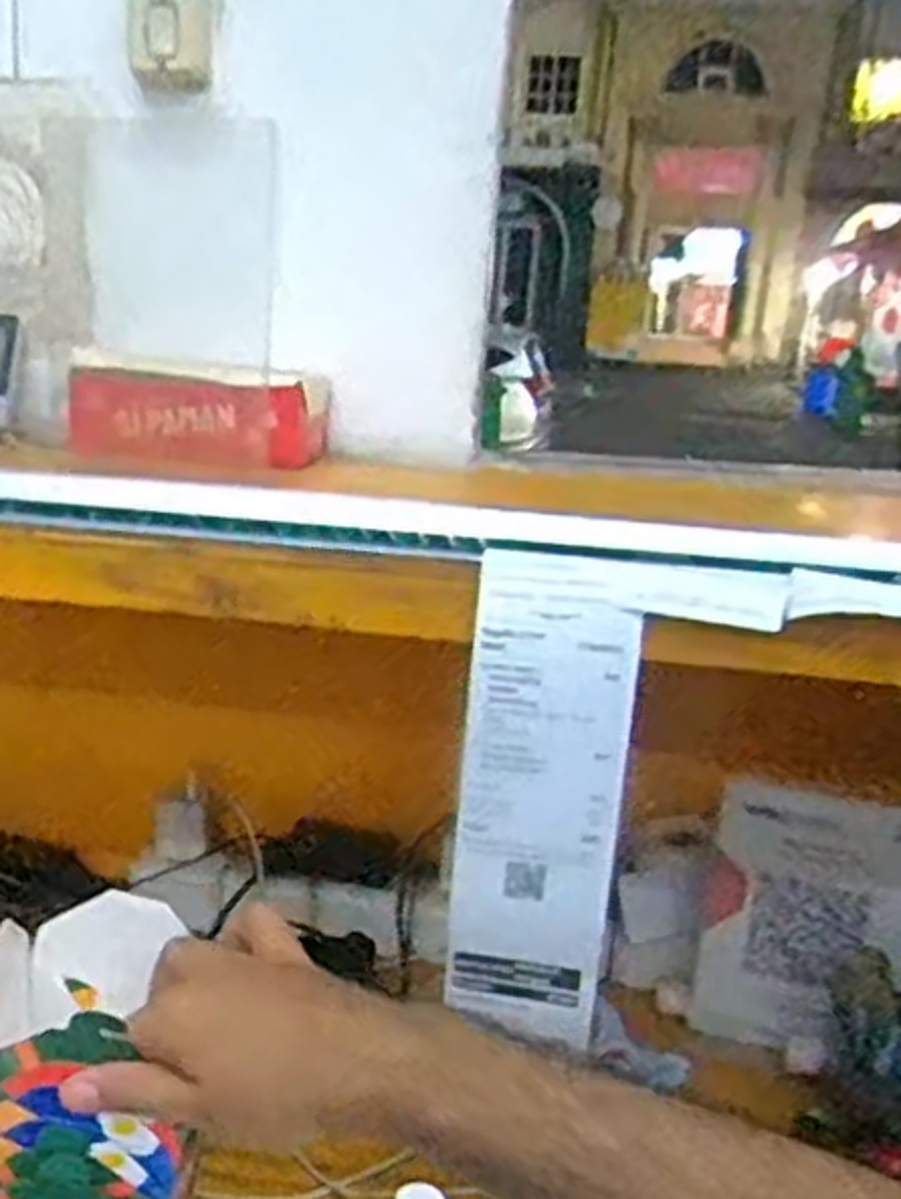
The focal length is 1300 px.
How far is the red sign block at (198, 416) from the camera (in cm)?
100.6
